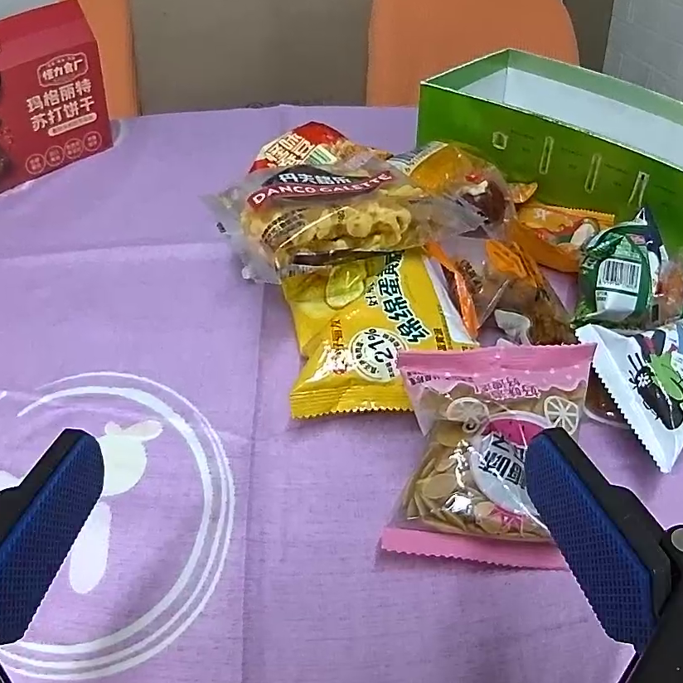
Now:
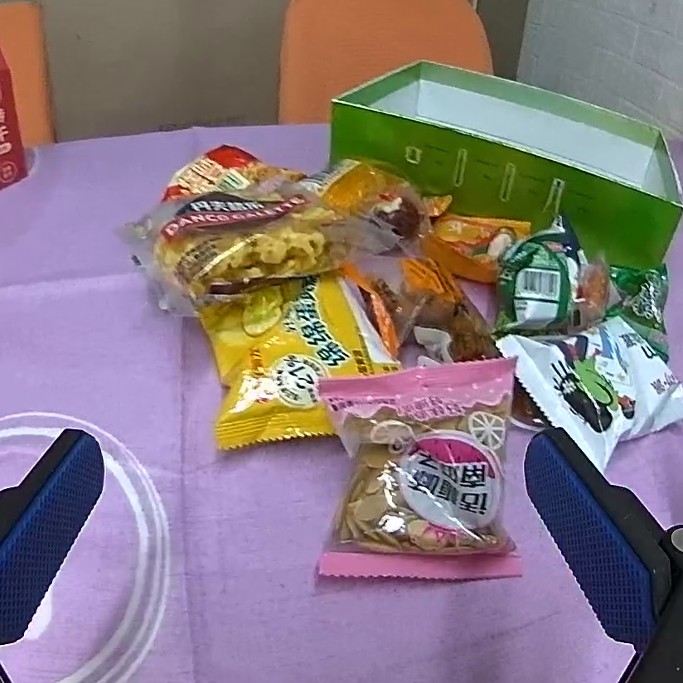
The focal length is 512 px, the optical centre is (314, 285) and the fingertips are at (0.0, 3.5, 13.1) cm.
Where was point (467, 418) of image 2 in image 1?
[542, 401]
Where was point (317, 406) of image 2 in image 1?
[394, 380]
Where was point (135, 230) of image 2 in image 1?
[221, 199]
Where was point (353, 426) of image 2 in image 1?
[429, 402]
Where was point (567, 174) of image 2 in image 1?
[652, 168]
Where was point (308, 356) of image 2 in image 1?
[389, 330]
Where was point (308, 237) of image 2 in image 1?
[395, 213]
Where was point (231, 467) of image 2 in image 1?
[304, 436]
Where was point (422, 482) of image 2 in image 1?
[493, 464]
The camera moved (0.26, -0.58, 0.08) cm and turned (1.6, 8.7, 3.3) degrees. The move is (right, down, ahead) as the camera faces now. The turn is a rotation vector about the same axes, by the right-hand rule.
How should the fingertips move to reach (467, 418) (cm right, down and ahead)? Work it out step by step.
Same point in image 1: (542, 401)
Lens distortion: large, but it has little effect on this depth
With the camera's turn undone = (542, 401) rotated by (-1.6, -8.7, -3.3) degrees = (461, 399)
Disparity in y = 399 − 418 = -19 px
Pixels from centre = 399 − 285 = 114 px
Depth = (focal length × move down − pixels from centre × move ahead) / disparity = (512 × (-0.58) − 114 × 0.08) / (-19) = (-296.96 − 9.12) / (-19) = -306.08 / (-19) = 16.1 cm
Right of the camera ≈ 5.1 cm
Down from the camera ≈ 4.4 cm
From the fingertips = (right, down, depth) − fingertips = (5.1, 4.4, 16.1) − (0.0, 3.5, 13.1) = (5.1, 0.9, 3.0) cm
Would the fingertips close on that exact spot? no
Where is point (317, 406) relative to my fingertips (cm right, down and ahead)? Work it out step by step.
Same point in image 1: (394, 380)
Lens distortion: small
With the camera's turn undone = (394, 380) rotated by (-1.6, -8.7, -3.3) degrees = (322, 391)
Disparity in y = 391 − 406 = -15 px
Pixels from centre = 391 − 285 = 106 px
Depth = (focal length × move down − pixels from centre × move ahead) / disparity = (512 × (-0.58) − 106 × 0.08) / (-15) = (-296.96 − 8.48) / (-15) = -305.44 / (-15) = 20.4 cm
Right of the camera = (x − centre x) × depth / focal length = (317 − 314) × 20.4 / 512 = 0.1 cm
Down from the camera = (y − centre y) × depth / focal length = (406 − 285) × 20.4 / 512 = 4.8 cm
From the fingertips = (right, down, depth) − fingertips = (0.1, 4.8, 20.4) − (0.0, 3.5, 13.1) = (0.1, 1.3, 7.3) cm
Would the fingertips close on that exact spot? no
